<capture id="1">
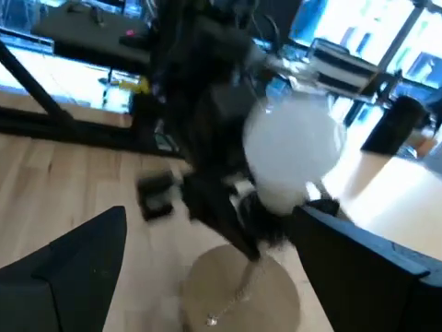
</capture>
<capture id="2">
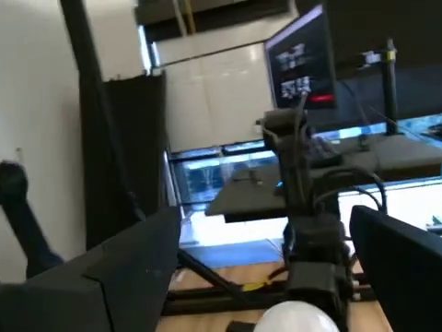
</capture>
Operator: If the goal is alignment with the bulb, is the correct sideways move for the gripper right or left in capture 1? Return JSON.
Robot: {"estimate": "right"}
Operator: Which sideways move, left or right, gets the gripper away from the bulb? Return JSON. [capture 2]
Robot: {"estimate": "left"}
